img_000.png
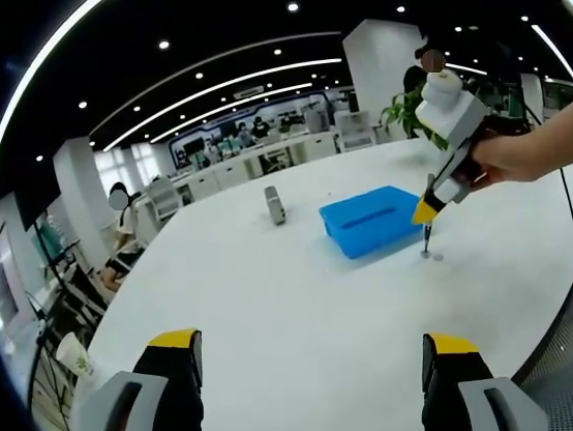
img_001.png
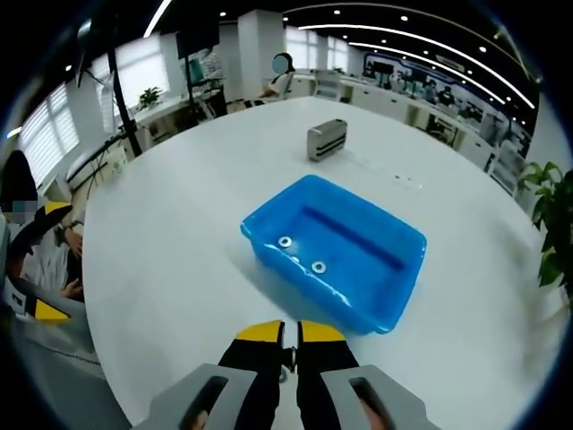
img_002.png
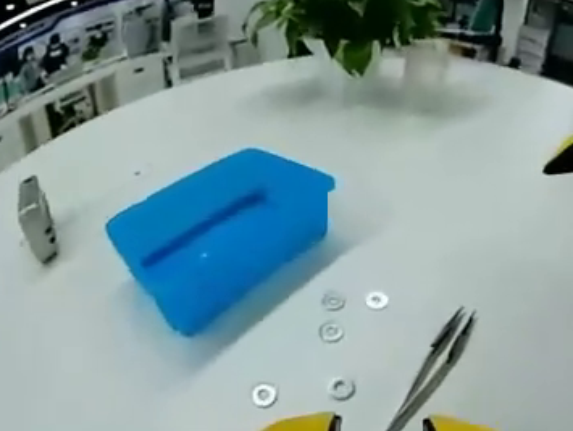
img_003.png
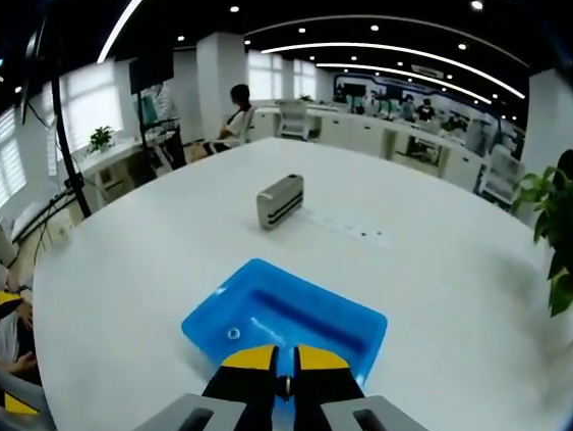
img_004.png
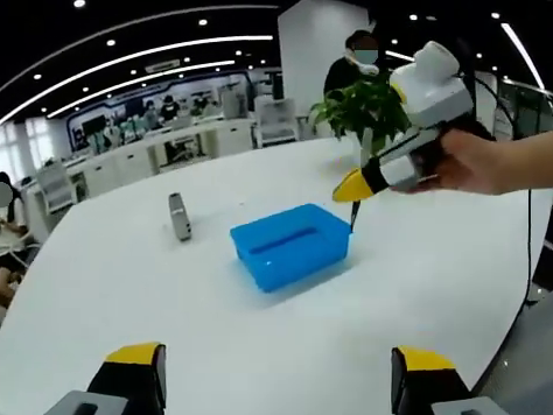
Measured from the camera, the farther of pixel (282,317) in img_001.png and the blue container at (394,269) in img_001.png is the blue container at (394,269) in img_001.png.
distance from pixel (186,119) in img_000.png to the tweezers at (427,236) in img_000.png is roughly 610cm
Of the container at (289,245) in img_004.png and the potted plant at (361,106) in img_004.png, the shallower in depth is the container.
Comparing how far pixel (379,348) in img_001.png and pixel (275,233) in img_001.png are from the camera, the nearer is pixel (379,348) in img_001.png.
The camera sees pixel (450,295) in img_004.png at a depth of 28cm.
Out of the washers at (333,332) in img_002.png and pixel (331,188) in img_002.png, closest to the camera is the washers at (333,332) in img_002.png.
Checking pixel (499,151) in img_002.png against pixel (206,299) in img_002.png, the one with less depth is pixel (206,299) in img_002.png.
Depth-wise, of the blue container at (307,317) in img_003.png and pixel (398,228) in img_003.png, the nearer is the blue container at (307,317) in img_003.png.
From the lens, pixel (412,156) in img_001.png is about 41cm away.
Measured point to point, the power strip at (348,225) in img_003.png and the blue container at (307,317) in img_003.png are 22cm apart.
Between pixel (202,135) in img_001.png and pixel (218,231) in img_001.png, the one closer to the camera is pixel (218,231) in img_001.png.
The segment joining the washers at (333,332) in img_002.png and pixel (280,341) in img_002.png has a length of 4cm.
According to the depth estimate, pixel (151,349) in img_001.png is 14cm from the camera.
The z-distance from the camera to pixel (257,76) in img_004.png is 479cm.
